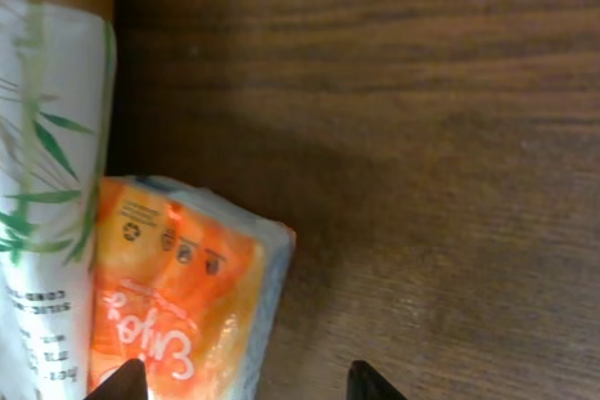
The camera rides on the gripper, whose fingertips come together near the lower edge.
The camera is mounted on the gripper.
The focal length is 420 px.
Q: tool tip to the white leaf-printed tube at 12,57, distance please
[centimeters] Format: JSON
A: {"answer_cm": 8.9}
